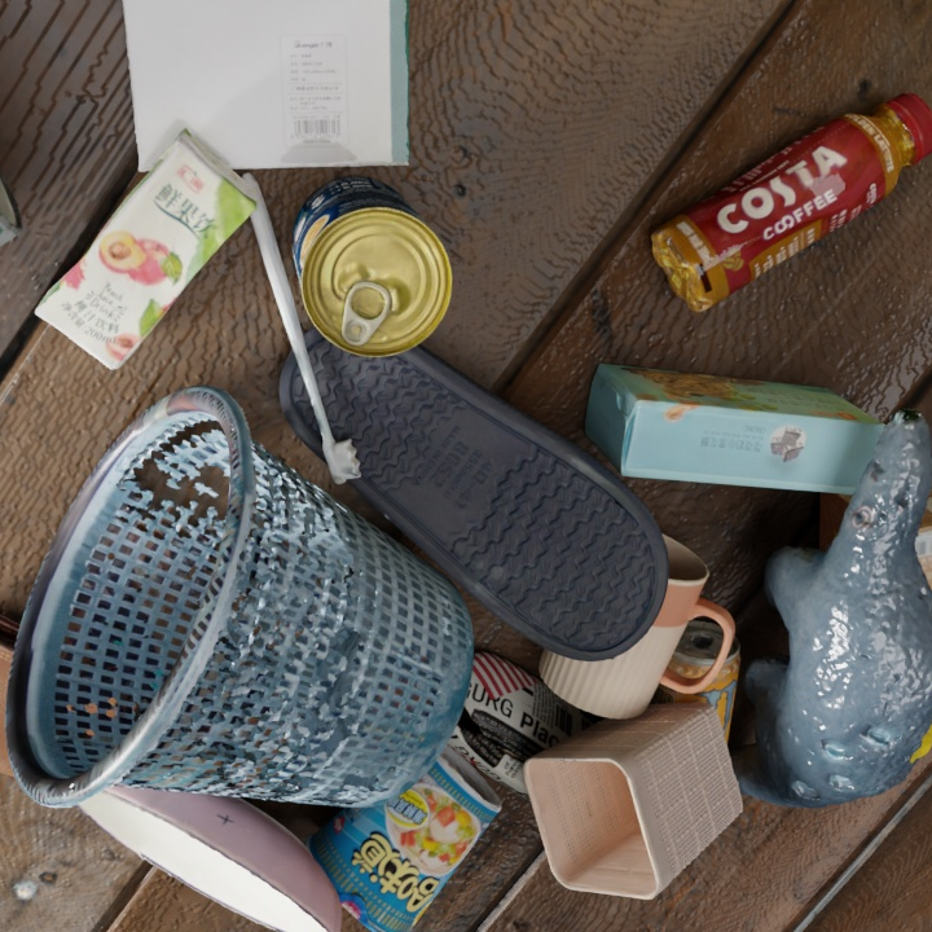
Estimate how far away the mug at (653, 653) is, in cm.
77.5
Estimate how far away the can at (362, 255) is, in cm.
63.5
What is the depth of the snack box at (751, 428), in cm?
74.8
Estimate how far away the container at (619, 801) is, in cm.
76.8
